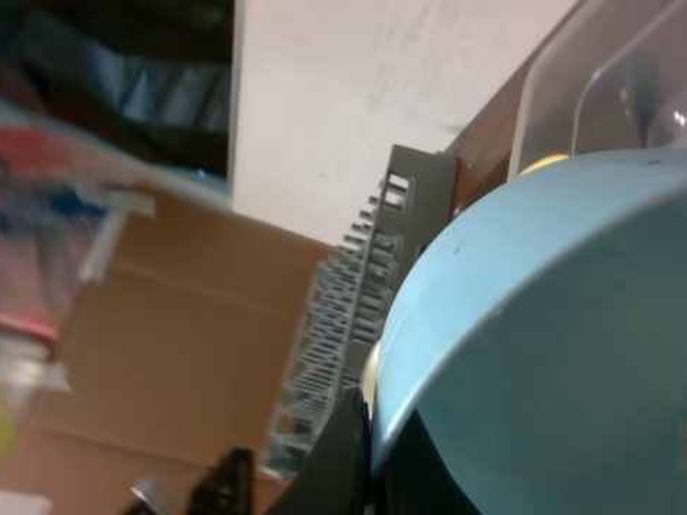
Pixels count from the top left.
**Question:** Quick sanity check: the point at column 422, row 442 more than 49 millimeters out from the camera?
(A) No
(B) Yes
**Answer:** (B)

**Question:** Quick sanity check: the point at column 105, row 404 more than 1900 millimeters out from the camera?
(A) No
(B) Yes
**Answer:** (A)

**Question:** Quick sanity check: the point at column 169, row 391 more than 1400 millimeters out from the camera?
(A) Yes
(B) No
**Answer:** (B)

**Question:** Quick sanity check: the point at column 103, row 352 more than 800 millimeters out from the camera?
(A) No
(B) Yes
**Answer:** (B)

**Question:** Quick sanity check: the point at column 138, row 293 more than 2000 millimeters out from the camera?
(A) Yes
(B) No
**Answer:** (B)

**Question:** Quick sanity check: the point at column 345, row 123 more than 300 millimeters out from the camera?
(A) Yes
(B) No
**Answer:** (A)

